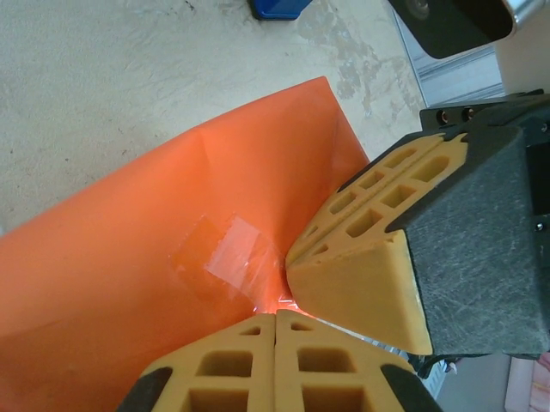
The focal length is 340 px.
Q: Find the distance between the spot at (445,341) and the camera. Answer in m.
A: 0.084 m
Q: What is the distance between the camera and the spot at (109,121), in m?
A: 0.222 m
Q: How far is the spot at (510,21) to the spot at (184,23), in m?
A: 0.244 m
Q: How far from the spot at (271,293) is the spot at (445,341), in m?
A: 0.047 m
